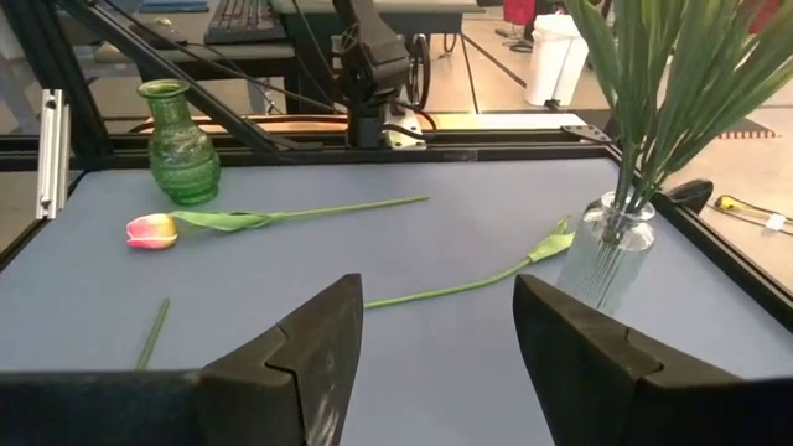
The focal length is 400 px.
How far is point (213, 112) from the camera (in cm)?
50.5
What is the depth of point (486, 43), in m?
4.221
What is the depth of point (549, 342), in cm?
8.4
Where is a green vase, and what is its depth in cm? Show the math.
Position in the image: (182, 155)
Opposite edges: (171, 79), (191, 204)
Size in pixels = sqrt((191 - 171)^2 + (204 - 79)^2) = 127 px
True size ≈ 13.8 cm
Distance = focal length * true size / size in pixels = 400 * 13.8 / 127 = 43.5 cm
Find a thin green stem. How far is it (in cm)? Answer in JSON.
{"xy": [150, 345], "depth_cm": 31.9}
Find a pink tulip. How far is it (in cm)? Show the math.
Position in the image: (153, 233)
Opposite edges: (152, 214), (152, 249)
Size in pixels = 249 - 214 = 35 px
True size ≈ 3.5 cm
Distance = focal length * true size / size in pixels = 400 * 3.5 / 35 = 40.0 cm
